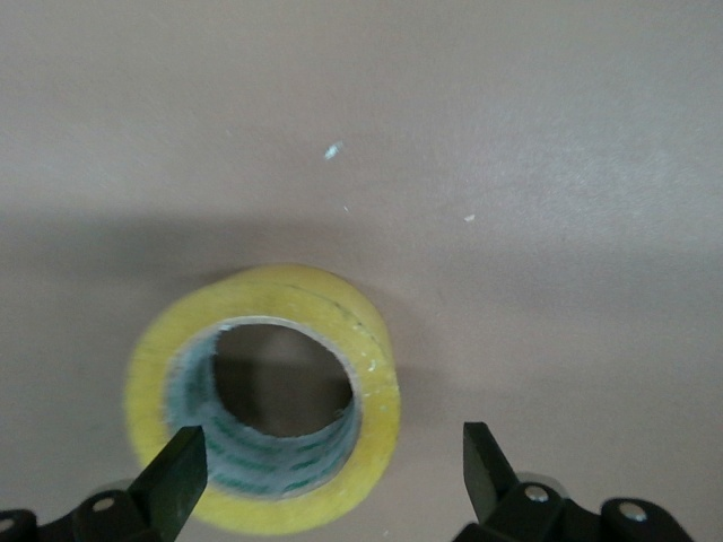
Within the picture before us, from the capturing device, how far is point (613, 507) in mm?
98

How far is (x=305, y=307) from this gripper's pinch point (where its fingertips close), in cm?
4.8

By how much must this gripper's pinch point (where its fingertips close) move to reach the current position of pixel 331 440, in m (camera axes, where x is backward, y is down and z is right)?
(-0.034, 0.016, -0.004)

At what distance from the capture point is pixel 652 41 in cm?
17.9

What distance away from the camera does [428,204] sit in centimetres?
19.0

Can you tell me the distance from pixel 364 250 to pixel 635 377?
13.7cm

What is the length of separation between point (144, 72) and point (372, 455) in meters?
0.18

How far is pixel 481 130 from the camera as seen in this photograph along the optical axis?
7.29 inches

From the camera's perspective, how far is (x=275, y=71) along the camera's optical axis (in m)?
0.18

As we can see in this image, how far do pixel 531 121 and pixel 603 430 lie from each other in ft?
0.47

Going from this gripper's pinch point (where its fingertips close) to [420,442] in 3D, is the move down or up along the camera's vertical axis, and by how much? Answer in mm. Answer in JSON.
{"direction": "down", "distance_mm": 19}

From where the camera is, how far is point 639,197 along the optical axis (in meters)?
0.19

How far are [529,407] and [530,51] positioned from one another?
156 millimetres

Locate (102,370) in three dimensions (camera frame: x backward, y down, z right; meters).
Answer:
(-0.204, 0.046, -0.123)

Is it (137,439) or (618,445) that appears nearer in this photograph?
(137,439)

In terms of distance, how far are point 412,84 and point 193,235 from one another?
0.378 feet

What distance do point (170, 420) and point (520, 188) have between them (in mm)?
174

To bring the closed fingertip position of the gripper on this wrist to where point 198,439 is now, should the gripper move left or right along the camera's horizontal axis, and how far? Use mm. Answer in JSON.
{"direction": "left", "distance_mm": 44}

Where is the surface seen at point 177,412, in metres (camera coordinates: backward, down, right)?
(-0.178, 0.057, -0.076)

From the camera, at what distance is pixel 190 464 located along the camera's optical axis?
0.14 meters

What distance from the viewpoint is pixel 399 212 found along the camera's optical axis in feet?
0.62

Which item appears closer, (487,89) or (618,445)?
(487,89)

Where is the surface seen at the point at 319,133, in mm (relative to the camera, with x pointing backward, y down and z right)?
(-186, -59, -19)

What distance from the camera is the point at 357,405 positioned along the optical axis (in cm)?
16.7
